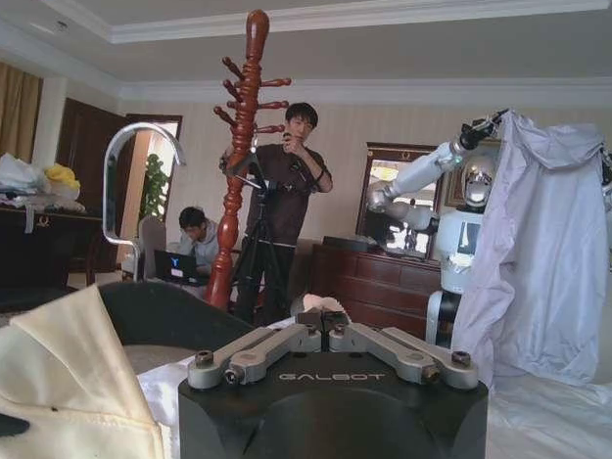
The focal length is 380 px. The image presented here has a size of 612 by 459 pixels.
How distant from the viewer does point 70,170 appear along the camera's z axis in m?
3.25

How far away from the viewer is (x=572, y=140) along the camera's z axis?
3.637 ft

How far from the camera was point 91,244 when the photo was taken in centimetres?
353.7

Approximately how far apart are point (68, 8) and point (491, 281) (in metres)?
3.98

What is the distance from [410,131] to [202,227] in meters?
2.08

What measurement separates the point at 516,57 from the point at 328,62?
4.958 feet

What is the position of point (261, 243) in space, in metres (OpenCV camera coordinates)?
(-0.274, 0.086, 2.390)

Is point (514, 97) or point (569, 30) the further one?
point (514, 97)

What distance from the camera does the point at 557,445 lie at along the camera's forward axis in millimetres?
854

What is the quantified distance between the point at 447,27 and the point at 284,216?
68.58 inches

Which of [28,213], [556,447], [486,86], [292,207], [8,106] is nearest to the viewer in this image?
[556,447]

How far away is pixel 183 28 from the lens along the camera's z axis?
11.037ft

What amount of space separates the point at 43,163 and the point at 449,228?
4558mm

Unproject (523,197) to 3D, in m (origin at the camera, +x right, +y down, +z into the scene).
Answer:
(0.621, -0.092, 1.099)

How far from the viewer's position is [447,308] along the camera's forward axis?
180.9cm

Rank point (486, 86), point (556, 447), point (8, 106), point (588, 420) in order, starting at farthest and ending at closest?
point (8, 106) → point (486, 86) → point (588, 420) → point (556, 447)

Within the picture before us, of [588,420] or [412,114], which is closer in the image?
[588,420]

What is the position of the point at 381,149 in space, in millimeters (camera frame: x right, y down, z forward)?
(705, -751, 3600)

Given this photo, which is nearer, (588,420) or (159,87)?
(588,420)

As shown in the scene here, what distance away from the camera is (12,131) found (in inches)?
165.10

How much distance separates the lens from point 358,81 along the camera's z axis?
12.450ft

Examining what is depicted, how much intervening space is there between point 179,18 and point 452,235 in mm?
3001

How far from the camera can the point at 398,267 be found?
3070mm
